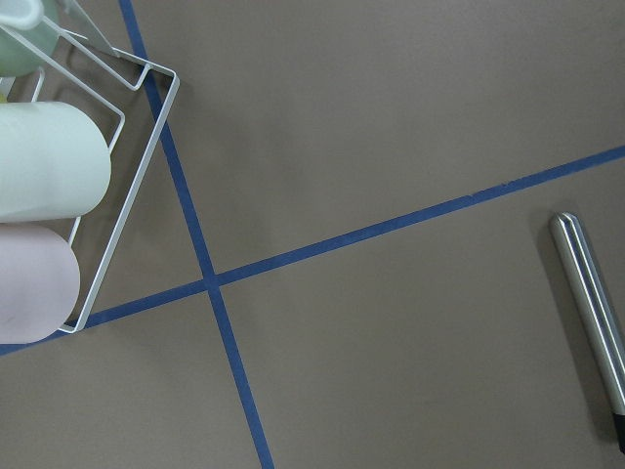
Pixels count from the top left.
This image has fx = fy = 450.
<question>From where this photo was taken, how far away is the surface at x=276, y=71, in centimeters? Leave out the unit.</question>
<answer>39.2</answer>
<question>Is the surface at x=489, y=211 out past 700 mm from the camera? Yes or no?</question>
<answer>no</answer>
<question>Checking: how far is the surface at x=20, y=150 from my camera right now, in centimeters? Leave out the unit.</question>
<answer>24.1</answer>
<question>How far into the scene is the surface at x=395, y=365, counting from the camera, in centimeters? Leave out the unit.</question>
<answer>38.3</answer>
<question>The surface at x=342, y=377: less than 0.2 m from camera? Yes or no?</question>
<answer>no</answer>
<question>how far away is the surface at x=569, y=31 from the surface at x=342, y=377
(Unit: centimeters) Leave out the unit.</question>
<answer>37.0</answer>
